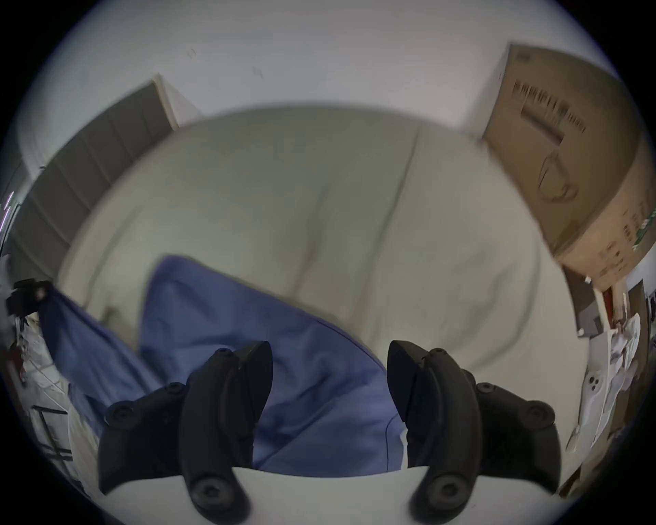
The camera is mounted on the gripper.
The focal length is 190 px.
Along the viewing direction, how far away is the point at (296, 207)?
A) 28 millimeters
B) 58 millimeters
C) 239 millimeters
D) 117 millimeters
C) 239 millimeters
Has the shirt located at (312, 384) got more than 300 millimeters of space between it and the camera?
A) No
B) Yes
A) No
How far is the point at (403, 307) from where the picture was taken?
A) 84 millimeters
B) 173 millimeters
B) 173 millimeters
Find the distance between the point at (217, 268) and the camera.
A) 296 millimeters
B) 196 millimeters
B) 196 millimeters
